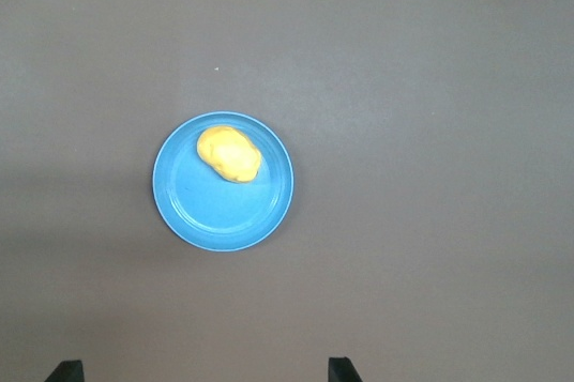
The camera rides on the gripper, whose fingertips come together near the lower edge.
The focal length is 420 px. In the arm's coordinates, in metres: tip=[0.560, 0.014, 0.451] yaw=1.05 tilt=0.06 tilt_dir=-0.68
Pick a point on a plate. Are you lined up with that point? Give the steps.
Plate: at (221, 215)
Going straight down, the gripper lands at: (226, 202)
Offset right in the image ≈ -0.007 m
Offset up in the image ≈ -0.019 m
Image right, in the arm's axes = (cos(yaw), sin(yaw)) = (cos(1.05), sin(1.05)) = (0.498, 0.867)
Image up, in the arm's axes = (-sin(yaw), cos(yaw)) = (-0.867, 0.498)
Move = offset right * image right + offset up * image up = -0.007 * (0.498, 0.867) + (-0.019) * (-0.867, 0.498) = (0.013, -0.016) m
Target = tip + move = (0.560, 0.014) + (0.013, -0.016) = (0.573, -0.002) m
Distance to move = sqrt(0.013^2 + (-0.016)^2) = 0.021 m
Lined up (within 0.02 m)? 0.021 >= 0.02, so no
